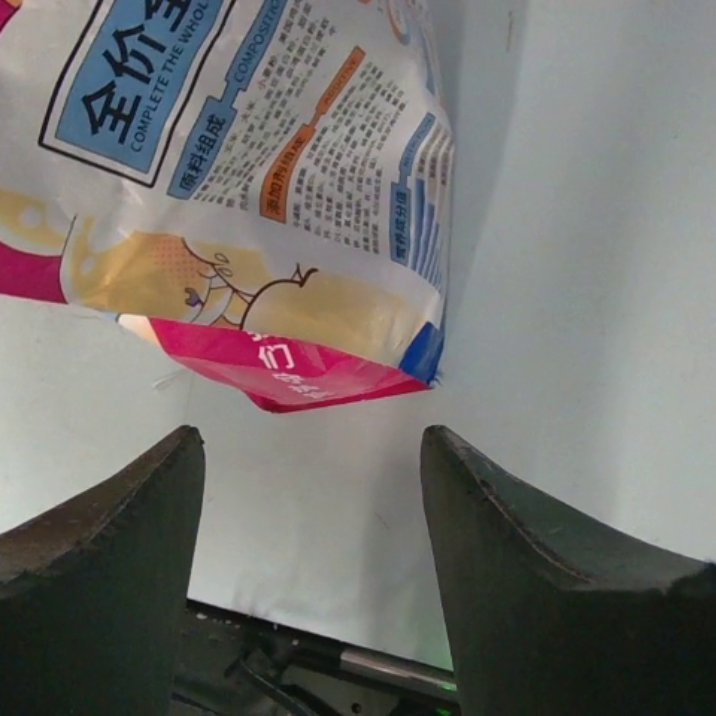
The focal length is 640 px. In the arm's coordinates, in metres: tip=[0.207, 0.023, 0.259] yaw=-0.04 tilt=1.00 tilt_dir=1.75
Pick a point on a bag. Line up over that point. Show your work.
Bag: pixel (164, 163)
Where the gripper would land: (449, 418)
Offset right in the image ~ -0.052 m
Offset up in the image ~ 0.080 m
Image right, in the arm's axes = (cos(yaw), sin(yaw)) = (cos(-0.04), sin(-0.04)) = (0.999, -0.040)
Image up, in the arm's axes = (-sin(yaw), cos(yaw)) = (0.040, 0.999)
Move = offset right * image right + offset up * image up = -0.052 * (0.999, -0.040) + 0.080 * (0.040, 0.999) = (-0.049, 0.082) m
New position = tip + move = (0.207, 0.023) + (-0.049, 0.082) = (0.158, 0.105) m
Distance to move = sqrt((-0.049)**2 + 0.082**2) = 0.096 m
Lined up already (within 0.02 m)? 0.096 >= 0.02, so no
